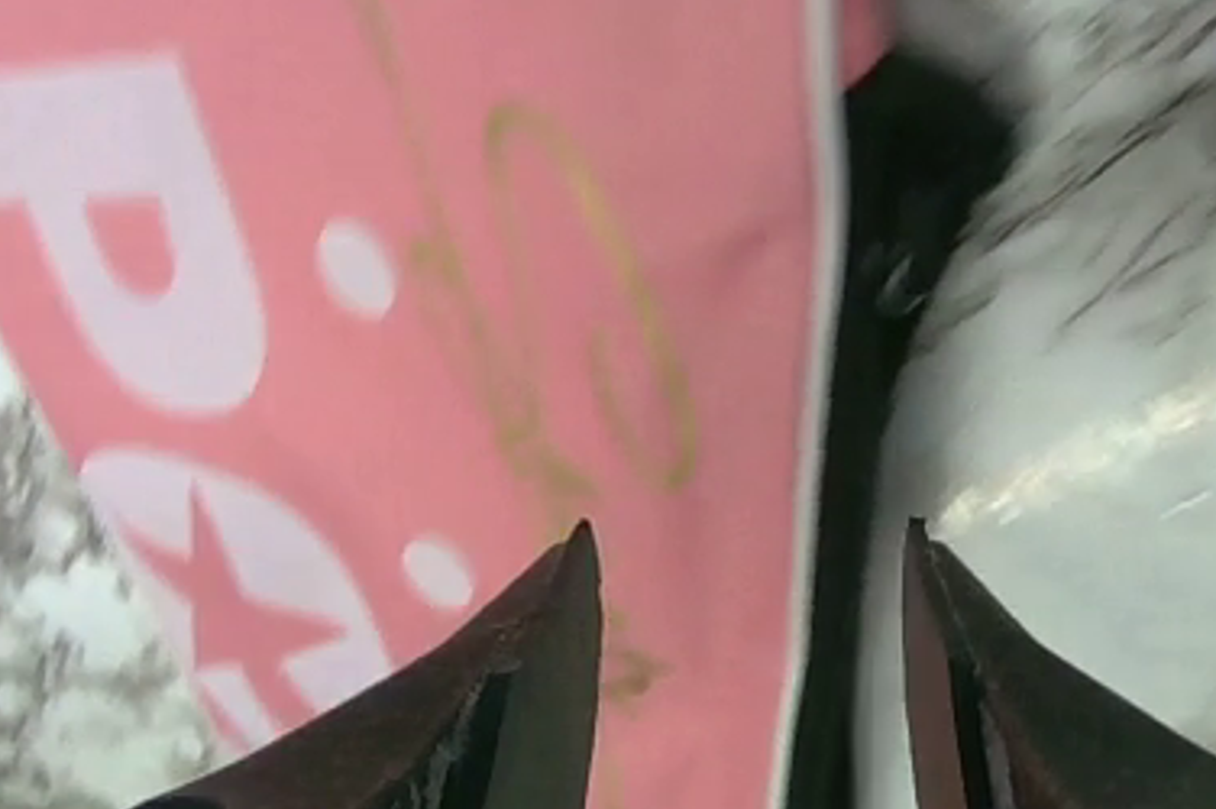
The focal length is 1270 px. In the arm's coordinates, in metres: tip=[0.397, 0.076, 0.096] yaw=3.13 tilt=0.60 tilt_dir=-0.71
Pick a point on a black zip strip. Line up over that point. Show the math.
Black zip strip: at (926, 131)
Where the gripper would land: (988, 312)
Gap right in the image ≈ -0.006 m
Gap up in the image ≈ 0.034 m
Image right, in the arm's axes = (cos(yaw), sin(yaw)) = (cos(3.13), sin(3.13)) = (-1.000, 0.012)
Image up, in the arm's axes = (-sin(yaw), cos(yaw)) = (-0.012, -1.000)
Move = gap right × image right + gap up × image up = -0.006 × (-1.000, 0.012) + 0.034 × (-0.012, -1.000) = (0.006, -0.034) m
New position = tip + move = (0.397, 0.076) + (0.006, -0.034) = (0.403, 0.042) m
Length of the move = √(0.006² + (-0.034)²) = 0.035 m
Lined up before the move (within 0.02 m)? 0.035 ≥ 0.02, so no
